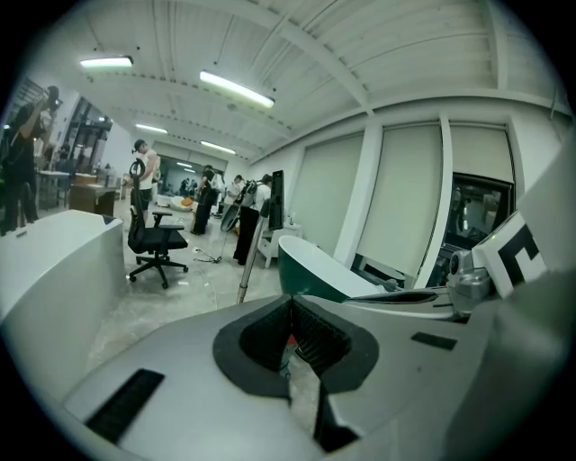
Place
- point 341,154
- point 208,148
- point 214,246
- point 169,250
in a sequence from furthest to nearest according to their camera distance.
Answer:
point 208,148 > point 214,246 > point 341,154 > point 169,250

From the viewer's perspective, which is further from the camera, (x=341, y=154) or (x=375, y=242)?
(x=341, y=154)

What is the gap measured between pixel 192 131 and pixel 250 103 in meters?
2.40

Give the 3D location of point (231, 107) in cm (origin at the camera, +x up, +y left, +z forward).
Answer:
(208.8, 101.3, 179.8)

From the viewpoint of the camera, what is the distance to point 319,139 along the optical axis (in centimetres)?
244.5

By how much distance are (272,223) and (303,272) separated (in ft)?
2.98

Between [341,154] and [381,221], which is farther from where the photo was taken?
[341,154]

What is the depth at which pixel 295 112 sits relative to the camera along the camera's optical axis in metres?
2.16

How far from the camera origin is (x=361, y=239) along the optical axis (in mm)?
1651

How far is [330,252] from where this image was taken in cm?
201.1

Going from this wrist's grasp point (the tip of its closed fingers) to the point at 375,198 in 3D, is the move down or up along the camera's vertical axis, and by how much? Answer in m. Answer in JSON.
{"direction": "up", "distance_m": 0.426}

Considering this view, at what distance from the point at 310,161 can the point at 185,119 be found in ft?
12.40

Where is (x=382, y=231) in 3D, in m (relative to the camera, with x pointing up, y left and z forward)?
(-0.050, -1.104, 1.438)

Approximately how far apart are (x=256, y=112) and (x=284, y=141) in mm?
1106

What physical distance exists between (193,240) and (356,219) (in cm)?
278.3

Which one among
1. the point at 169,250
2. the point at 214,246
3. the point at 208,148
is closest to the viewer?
the point at 169,250

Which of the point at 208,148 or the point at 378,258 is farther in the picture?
the point at 208,148

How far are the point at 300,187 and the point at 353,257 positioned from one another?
183.9 centimetres

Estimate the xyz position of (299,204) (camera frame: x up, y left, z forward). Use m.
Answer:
(0.477, -0.190, 2.807)

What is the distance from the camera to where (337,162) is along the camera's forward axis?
7.058ft

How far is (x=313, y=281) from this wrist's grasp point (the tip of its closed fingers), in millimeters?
1129

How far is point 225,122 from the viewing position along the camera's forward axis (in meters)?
2.92

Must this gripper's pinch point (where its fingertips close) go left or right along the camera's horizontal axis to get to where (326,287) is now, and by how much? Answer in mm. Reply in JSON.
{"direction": "right", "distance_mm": 292}

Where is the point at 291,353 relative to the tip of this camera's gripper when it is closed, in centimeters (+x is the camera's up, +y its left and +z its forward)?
(-62.2, 0.3, 46.6)

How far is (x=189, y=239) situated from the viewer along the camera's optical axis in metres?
2.26

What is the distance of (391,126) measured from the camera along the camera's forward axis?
1.39 metres

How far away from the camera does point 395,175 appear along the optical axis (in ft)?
4.49
